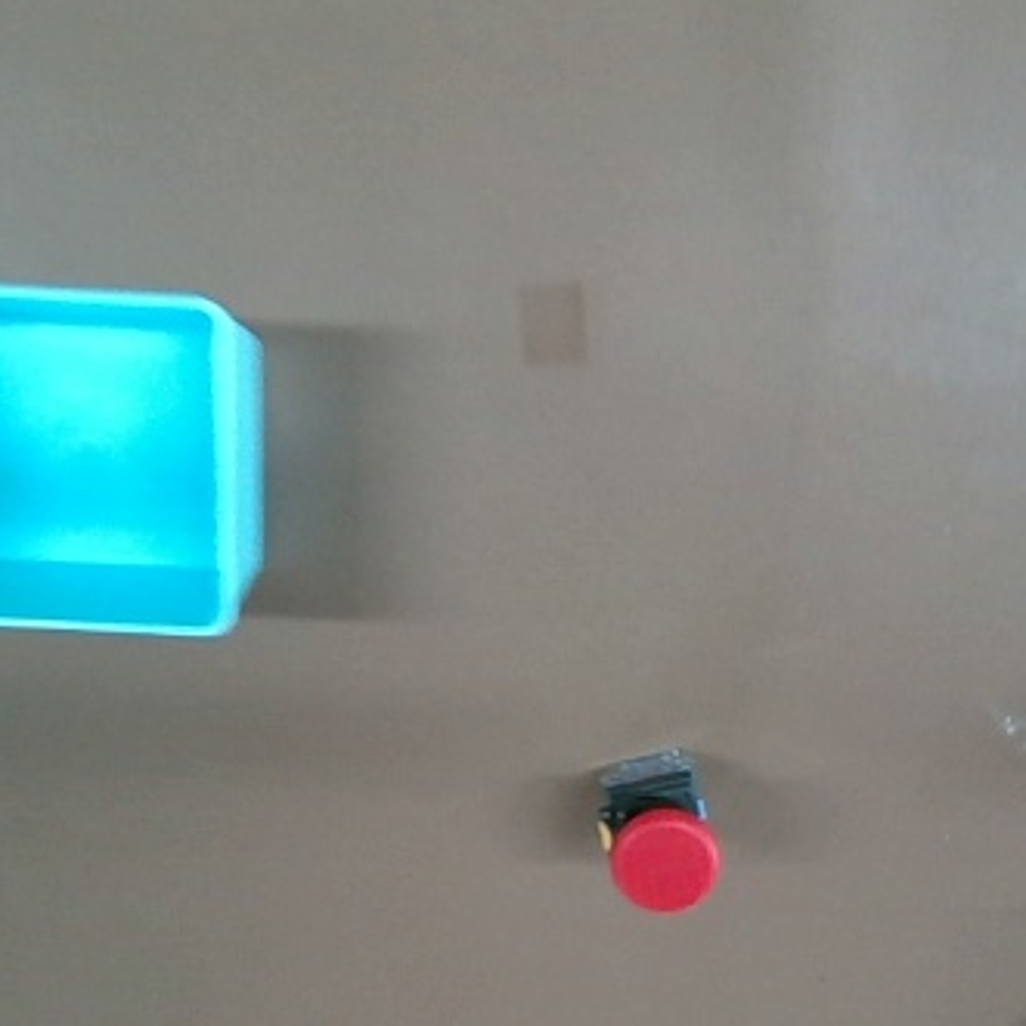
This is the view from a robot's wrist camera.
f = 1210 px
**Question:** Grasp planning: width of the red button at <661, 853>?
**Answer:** Somewhere near 3.8 cm.

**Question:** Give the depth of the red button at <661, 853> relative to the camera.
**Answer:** 42.2 cm, roughly.

